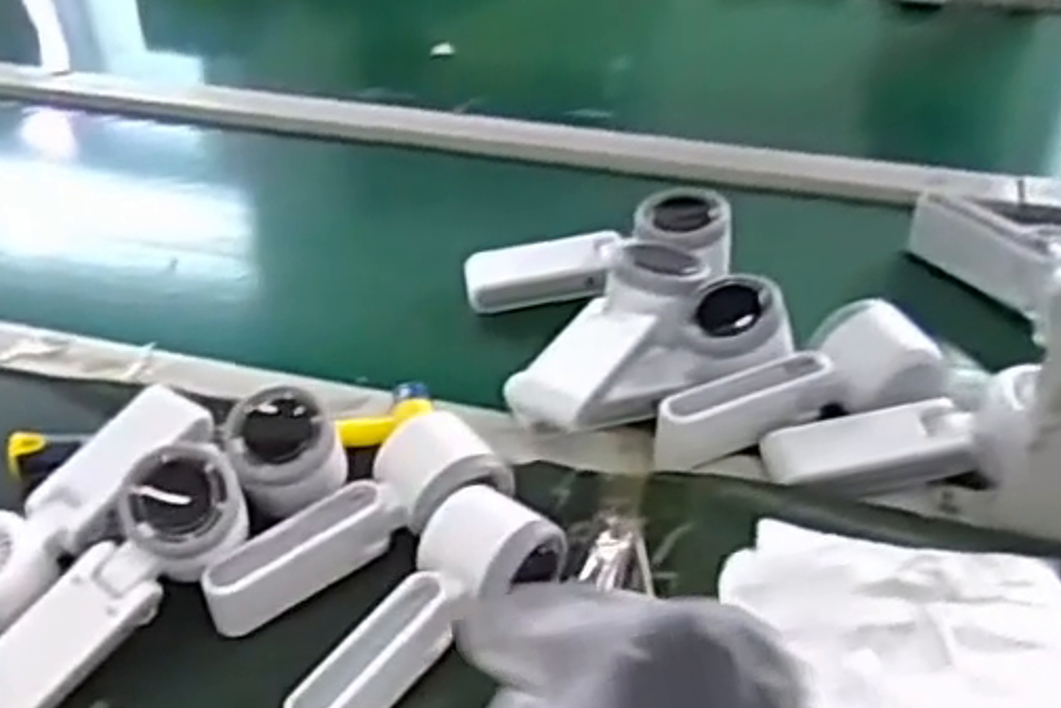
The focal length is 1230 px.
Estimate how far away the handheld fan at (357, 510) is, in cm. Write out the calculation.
Edges: (205, 604), (489, 444)
Actual size: about 16.8 cm
Apparent size = sqrt((489 - 205)^2 + (604 - 444)^2) = 326 px
Distance = focal length * actual size / apparent size = 1230 * 16.8 / 326 = 63.4 cm
